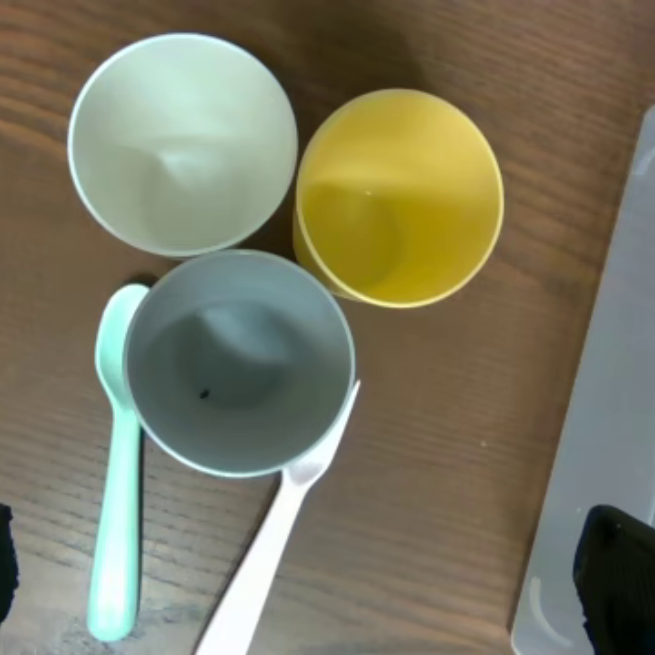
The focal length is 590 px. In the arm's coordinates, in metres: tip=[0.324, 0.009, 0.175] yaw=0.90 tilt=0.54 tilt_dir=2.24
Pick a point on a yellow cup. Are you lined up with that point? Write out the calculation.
Yellow cup: pixel (399, 184)
Where the gripper would land: (237, 439)
Gap right in the picture ≈ 0.076 m
Gap up in the picture ≈ 0.112 m
Picture right, in the arm's axes = (cos(yaw), sin(yaw)) = (cos(0.90), sin(0.90)) = (0.622, 0.783)
Picture up, in the arm's axes = (-sin(yaw), cos(yaw)) = (-0.783, 0.622)
Move = gap right × picture right + gap up × picture up = 0.076 × (0.622, 0.783) + 0.112 × (-0.783, 0.622) = (-0.040, 0.129) m
Target = tip + move = (0.324, 0.009) + (-0.040, 0.129) = (0.284, 0.138) m
Length of the move = √((-0.040)² + 0.129²) = 0.135 m
Lined up (within 0.02 m)? 0.135 ≥ 0.02, so no
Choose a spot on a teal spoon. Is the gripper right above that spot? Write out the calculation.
Teal spoon: pixel (111, 608)
Where the gripper would land: (237, 439)
Gap right in the picture ≈ -0.052 m
Gap up in the picture ≈ -0.082 m
Picture right, in the arm's axes = (cos(yaw), sin(yaw)) = (cos(0.90), sin(0.90)) = (0.622, 0.783)
Picture up, in the arm's axes = (-sin(yaw), cos(yaw)) = (-0.783, 0.622)
Move = gap right × picture right + gap up × picture up = -0.052 × (0.622, 0.783) + (-0.082) × (-0.783, 0.622) = (0.032, -0.092) m
Target = tip + move = (0.324, 0.009) + (0.032, -0.092) = (0.356, -0.083) m
Length of the move = √(0.032² + (-0.092)²) = 0.097 m
Lined up (within 0.02 m)? 0.097 ≥ 0.02, so no
